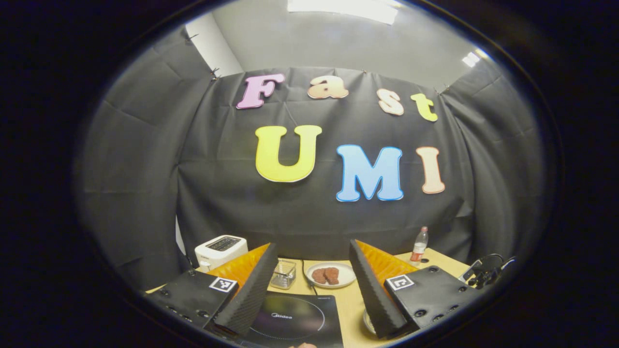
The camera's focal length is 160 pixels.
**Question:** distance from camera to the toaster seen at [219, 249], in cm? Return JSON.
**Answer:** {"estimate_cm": 42.9}

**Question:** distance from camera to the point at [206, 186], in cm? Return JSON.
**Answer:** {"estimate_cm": 74.6}

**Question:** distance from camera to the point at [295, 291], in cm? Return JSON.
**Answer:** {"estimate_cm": 42.7}

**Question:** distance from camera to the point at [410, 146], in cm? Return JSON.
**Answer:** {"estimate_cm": 81.2}

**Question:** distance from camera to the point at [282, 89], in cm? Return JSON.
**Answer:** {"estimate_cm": 91.5}

